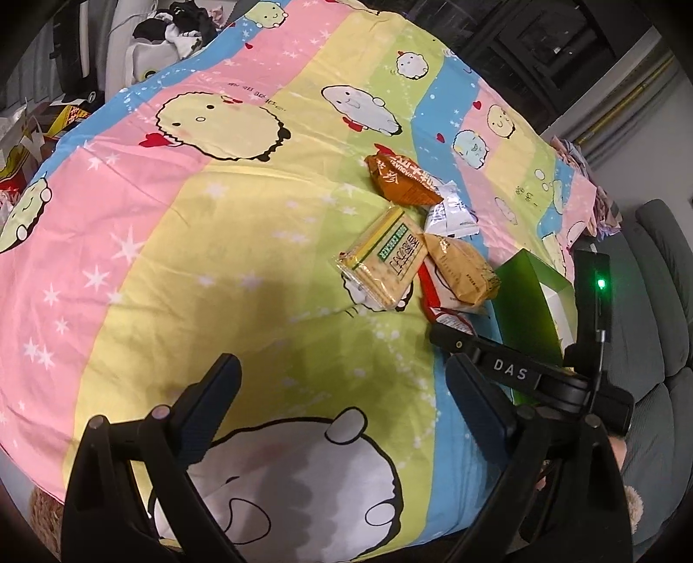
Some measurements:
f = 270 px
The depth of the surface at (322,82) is 38 cm.
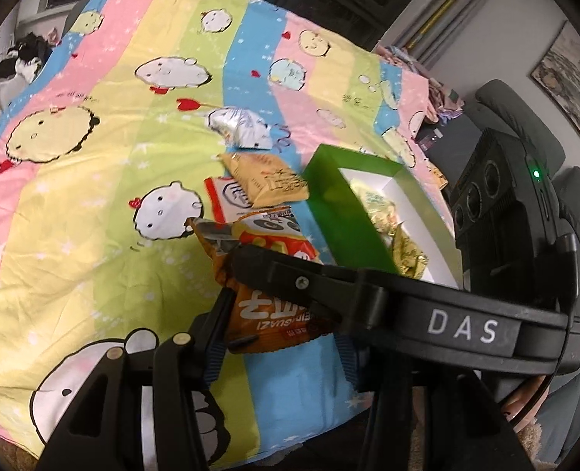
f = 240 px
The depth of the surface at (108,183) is 19 cm.
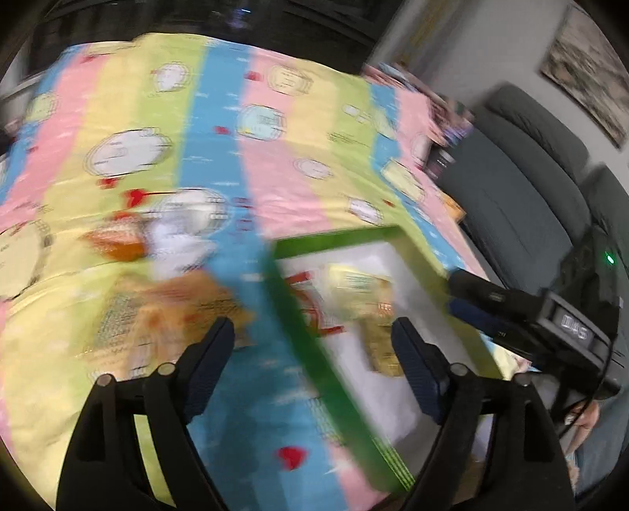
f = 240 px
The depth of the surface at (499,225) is 61 cm.
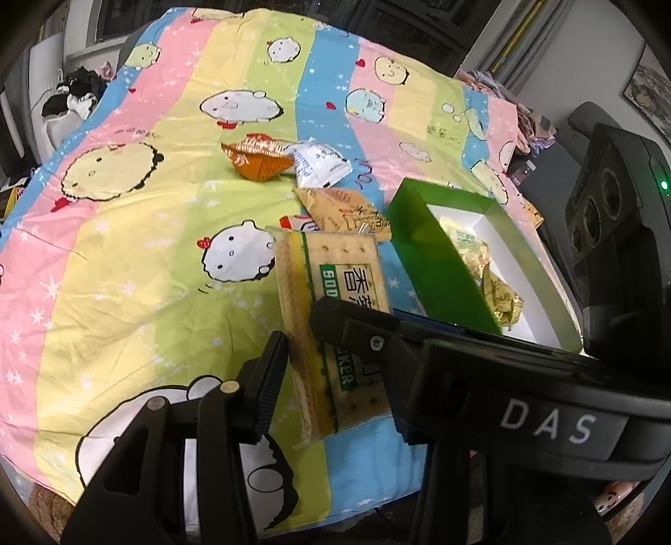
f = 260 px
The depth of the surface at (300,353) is 11 cm.
